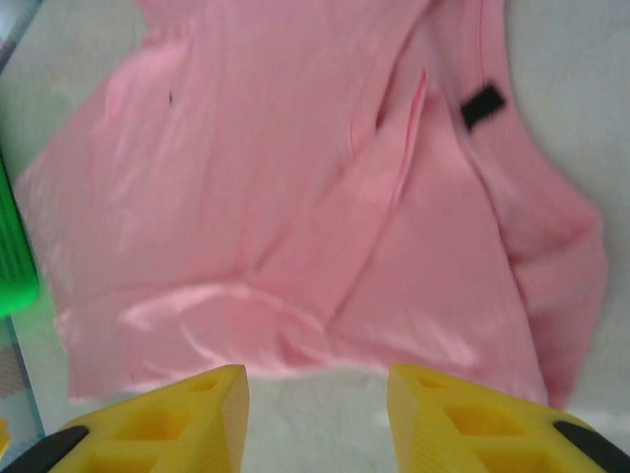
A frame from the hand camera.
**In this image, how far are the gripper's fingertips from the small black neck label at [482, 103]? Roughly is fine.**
17cm

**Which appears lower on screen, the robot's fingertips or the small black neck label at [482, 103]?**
the robot's fingertips

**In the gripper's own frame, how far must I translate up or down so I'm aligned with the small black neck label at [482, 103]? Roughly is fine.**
up: 5cm

